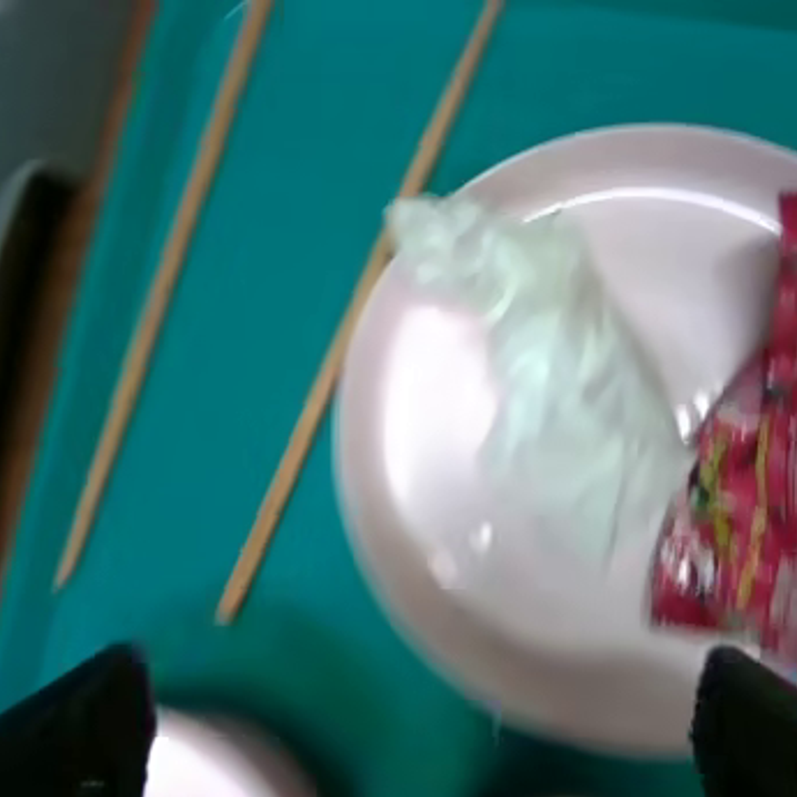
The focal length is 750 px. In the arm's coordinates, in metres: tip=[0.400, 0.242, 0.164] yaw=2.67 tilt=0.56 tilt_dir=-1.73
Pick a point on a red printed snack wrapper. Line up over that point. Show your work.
Red printed snack wrapper: at (779, 553)
Where the gripper would land: (511, 563)
Offset right in the image: about 0.079 m
Offset up in the image: about 0.006 m
Image right, in the arm's axes = (cos(yaw), sin(yaw)) = (cos(2.67), sin(2.67)) = (-0.891, 0.454)
Image up, in the arm's axes = (-sin(yaw), cos(yaw)) = (-0.454, -0.891)
Move = offset right * image right + offset up * image up = 0.079 * (-0.891, 0.454) + 0.006 * (-0.454, -0.891) = (-0.073, 0.031) m
Goal = tip + move = (0.400, 0.242) + (-0.073, 0.031) = (0.327, 0.273) m
Distance to move = sqrt((-0.073)^2 + 0.031^2) = 0.079 m
Lined up already (within 0.02 m)? 0.079 >= 0.02, so no
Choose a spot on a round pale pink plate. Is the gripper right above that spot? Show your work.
Round pale pink plate: at (523, 622)
Where the gripper would land: (511, 563)
Offset right in the image: about 0.003 m
Offset up in the image: about -0.019 m
Image right, in the arm's axes = (cos(yaw), sin(yaw)) = (cos(2.67), sin(2.67)) = (-0.891, 0.454)
Image up, in the arm's axes = (-sin(yaw), cos(yaw)) = (-0.454, -0.891)
Move = offset right * image right + offset up * image up = 0.003 * (-0.891, 0.454) + (-0.019) * (-0.454, -0.891) = (0.006, 0.018) m
Goal = tip + move = (0.400, 0.242) + (0.006, 0.018) = (0.406, 0.260) m
Distance to move = sqrt(0.006^2 + 0.018^2) = 0.019 m
Lined up (within 0.02 m)? 0.019 < 0.02, so yes
